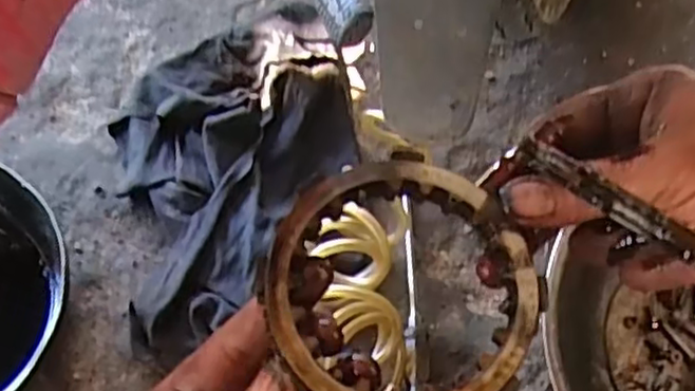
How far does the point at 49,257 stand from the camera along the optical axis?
1.979 feet

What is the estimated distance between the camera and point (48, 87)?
68.4cm

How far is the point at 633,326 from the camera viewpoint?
0.59 meters

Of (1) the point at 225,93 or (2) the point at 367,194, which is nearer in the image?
(2) the point at 367,194

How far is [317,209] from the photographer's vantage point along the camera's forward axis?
0.918ft

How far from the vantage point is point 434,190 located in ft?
0.94

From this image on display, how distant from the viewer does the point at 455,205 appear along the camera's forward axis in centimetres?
28.7

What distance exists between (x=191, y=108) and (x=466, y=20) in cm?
32.6

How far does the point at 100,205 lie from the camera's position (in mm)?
636

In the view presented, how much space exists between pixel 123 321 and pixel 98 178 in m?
0.14

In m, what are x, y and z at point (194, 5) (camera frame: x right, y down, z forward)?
(-0.148, -0.184, 0.716)

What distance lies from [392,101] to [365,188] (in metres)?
0.15

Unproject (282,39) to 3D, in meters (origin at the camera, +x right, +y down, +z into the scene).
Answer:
(-0.058, -0.139, 0.652)

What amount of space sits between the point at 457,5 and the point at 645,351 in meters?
0.36

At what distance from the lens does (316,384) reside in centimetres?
25.2

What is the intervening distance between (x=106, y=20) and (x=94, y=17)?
0.01 m

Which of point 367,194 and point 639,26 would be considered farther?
point 639,26

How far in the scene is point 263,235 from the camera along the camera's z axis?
1.933 ft

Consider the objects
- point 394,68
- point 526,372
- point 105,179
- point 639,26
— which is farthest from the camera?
point 639,26

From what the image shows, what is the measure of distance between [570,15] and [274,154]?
33.0 cm

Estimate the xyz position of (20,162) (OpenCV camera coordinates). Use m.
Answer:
(-0.290, -0.029, 0.653)

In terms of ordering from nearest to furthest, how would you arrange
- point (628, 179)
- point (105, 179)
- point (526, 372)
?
point (628, 179) → point (526, 372) → point (105, 179)

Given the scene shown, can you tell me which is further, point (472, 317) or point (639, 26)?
point (639, 26)
